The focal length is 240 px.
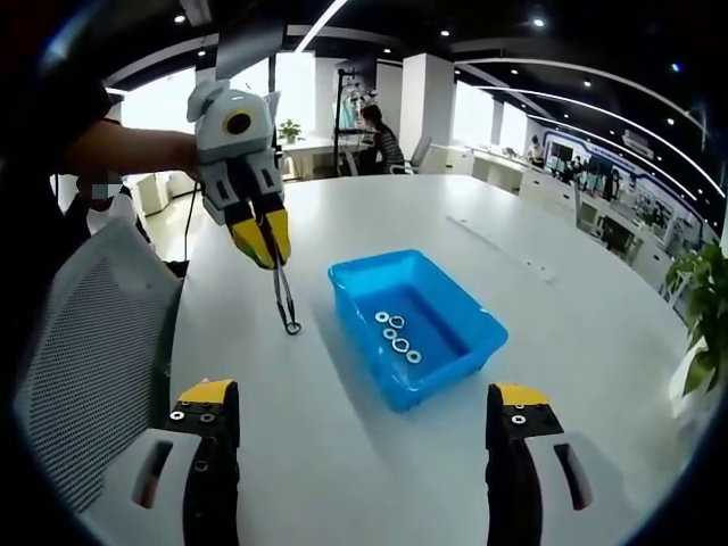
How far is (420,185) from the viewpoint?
0.80m

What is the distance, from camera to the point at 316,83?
3028mm

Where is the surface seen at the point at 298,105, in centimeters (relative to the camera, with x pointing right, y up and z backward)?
(-112.8, 287.7, -312.7)

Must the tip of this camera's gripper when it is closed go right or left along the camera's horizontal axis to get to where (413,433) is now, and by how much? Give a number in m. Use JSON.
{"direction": "right", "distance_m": 0.035}

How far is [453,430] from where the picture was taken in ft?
0.55

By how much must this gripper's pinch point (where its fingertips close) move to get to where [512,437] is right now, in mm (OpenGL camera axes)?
(46, 7, 68)

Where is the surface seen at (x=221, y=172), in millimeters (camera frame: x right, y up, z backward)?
(-137, 100, -181)

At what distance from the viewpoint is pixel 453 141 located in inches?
161.20

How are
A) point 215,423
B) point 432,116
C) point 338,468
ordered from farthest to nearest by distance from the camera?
point 432,116 > point 338,468 > point 215,423

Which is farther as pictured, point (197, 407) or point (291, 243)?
point (291, 243)

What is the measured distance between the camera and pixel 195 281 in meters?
0.31

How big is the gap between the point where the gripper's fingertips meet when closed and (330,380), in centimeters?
9.6

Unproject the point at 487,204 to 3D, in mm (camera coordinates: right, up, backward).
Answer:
(404, 247, -705)

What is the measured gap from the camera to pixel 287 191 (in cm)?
69.0

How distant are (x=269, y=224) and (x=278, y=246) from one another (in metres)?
0.02

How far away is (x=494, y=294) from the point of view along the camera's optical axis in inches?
12.64

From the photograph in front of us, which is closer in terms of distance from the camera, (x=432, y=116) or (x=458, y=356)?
(x=458, y=356)

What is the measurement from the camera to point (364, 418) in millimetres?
178

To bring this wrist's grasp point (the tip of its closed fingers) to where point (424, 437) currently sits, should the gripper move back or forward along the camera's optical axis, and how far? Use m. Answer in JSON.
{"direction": "forward", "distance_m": 0.038}

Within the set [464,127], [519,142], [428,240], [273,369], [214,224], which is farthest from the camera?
[519,142]

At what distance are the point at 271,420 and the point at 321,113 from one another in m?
4.38

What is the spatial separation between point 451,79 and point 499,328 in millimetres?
5057

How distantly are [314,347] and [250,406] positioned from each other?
0.09 metres

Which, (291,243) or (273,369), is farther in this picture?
(291,243)

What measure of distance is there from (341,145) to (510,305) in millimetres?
2262

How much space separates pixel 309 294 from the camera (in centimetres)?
30.6

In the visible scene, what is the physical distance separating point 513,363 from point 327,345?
209 millimetres
